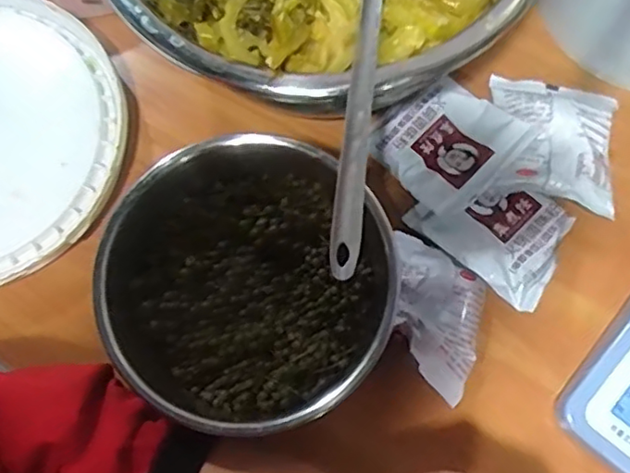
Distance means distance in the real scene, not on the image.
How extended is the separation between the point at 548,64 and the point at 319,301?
0.235 meters

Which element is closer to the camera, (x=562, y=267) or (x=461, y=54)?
(x=461, y=54)

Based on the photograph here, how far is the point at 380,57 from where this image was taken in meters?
0.323

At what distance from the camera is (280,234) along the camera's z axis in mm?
368

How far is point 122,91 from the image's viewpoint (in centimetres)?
43.1

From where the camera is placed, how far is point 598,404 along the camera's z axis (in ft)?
1.172

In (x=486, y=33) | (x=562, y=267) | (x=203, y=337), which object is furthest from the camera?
(x=562, y=267)

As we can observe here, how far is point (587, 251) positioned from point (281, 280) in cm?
20.1

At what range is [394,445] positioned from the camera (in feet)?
1.245

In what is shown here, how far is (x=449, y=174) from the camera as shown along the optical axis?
0.392 meters

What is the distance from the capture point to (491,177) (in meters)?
0.389

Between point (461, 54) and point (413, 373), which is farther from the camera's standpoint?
point (413, 373)

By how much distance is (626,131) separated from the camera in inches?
16.64

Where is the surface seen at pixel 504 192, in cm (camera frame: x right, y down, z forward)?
(11.9, -2.8, 38.8)

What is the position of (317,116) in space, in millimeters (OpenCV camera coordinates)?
(2, -83, 428)

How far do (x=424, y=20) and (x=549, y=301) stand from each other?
193mm

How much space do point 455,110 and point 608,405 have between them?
0.203 meters

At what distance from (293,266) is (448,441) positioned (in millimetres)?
145

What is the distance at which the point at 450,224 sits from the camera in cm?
38.3

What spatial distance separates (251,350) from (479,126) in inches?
8.09

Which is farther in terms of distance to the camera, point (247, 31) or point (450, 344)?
point (450, 344)

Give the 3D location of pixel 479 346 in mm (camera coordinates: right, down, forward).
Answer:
(104, 69, 389)

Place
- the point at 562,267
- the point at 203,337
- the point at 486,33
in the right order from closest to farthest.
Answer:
the point at 486,33, the point at 203,337, the point at 562,267
